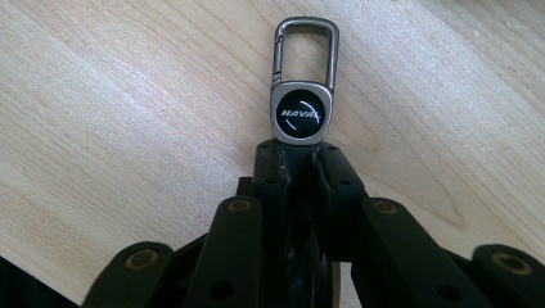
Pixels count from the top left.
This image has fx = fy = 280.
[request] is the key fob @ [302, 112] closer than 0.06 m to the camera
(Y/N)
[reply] N.
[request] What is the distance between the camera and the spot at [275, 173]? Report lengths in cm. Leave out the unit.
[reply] 7.3
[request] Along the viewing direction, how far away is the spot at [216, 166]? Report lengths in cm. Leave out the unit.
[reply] 11.0
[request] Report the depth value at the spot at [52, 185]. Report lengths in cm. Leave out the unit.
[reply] 11.2
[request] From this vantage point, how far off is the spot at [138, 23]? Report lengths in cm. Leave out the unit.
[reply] 9.9
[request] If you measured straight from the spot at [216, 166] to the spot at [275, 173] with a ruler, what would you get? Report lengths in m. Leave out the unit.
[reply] 0.043
